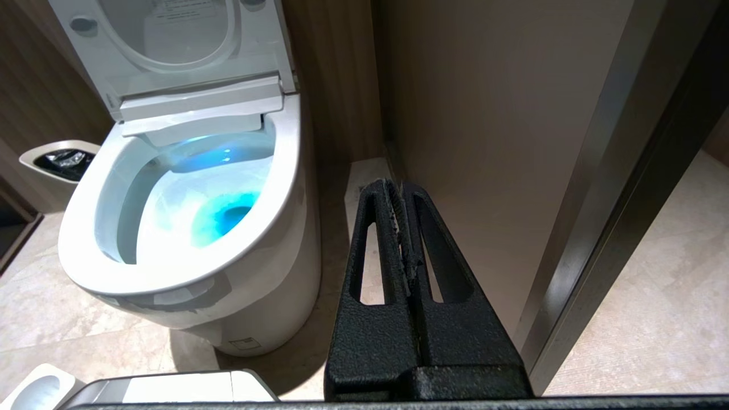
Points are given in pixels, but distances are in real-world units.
- distance from the spot at (696, 246) to the spot at (508, 196): 818 mm
- line length the spot at (533, 168) to the spot at (119, 356): 959 mm
- depth gap the spot at (119, 356) vs the spot at (508, 196): 517 mm
- depth of the spot at (533, 168): 254 mm
- the spot at (360, 28) distance from lens: 966 mm
- the spot at (101, 179) distance from lens: 624 mm
- measured depth of the spot at (696, 246): 822 mm
- the spot at (360, 28)–the spot at (532, 234) distance: 863 mm
